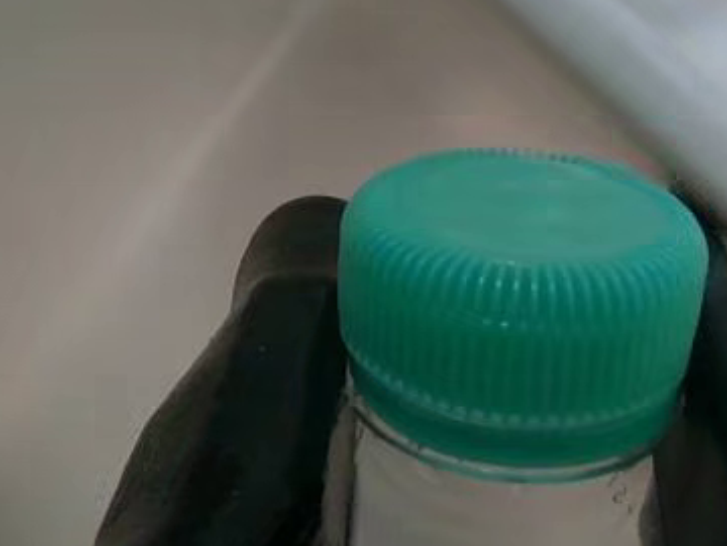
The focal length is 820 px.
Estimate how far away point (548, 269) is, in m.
0.061
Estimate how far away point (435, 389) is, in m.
0.064
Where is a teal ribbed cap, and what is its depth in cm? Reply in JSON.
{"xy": [520, 288], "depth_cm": 6.0}
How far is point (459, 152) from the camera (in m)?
0.083
